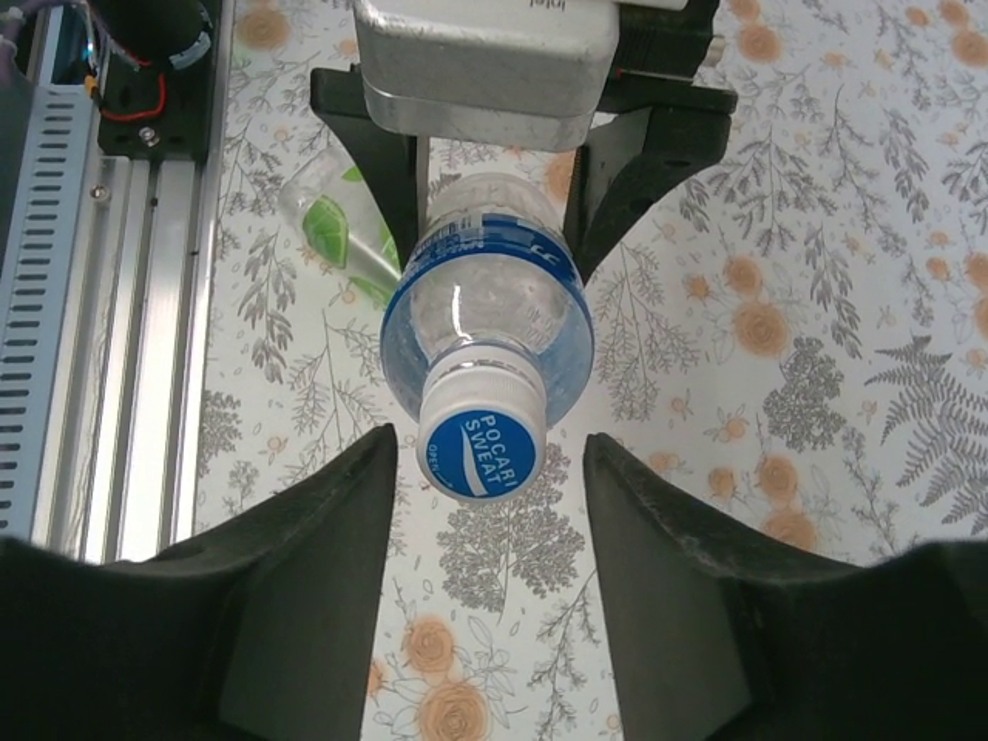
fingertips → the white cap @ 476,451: 1.4 centimetres
